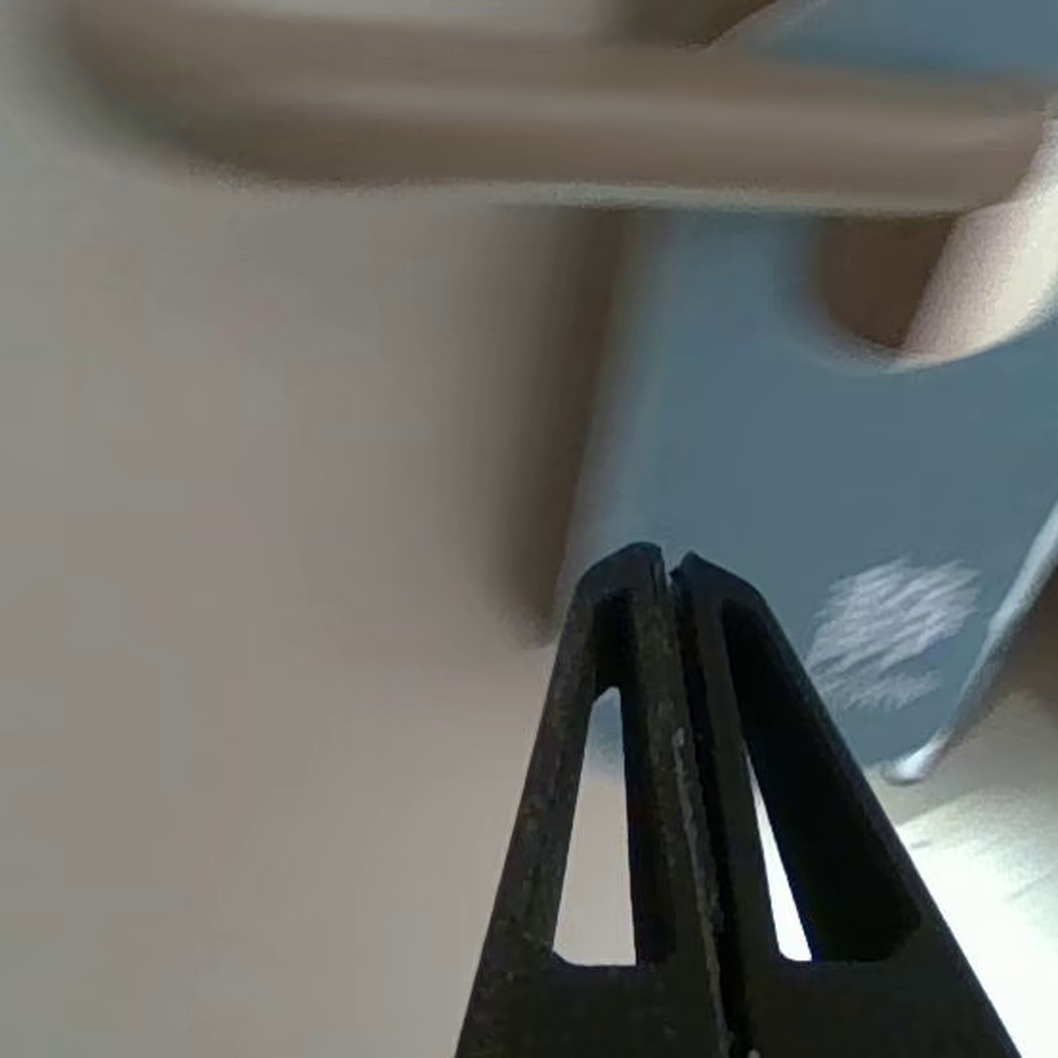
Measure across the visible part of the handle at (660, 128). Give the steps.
Actual size ~ 12.5 cm
Opposite edges: (60, 50), (1021, 176)
Size in pixels = sqrt((1021 - 60)**2 + (176 - 50)**2) = 969 px
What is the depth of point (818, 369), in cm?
21.1
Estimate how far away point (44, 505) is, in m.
0.259
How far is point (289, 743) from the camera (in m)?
0.340
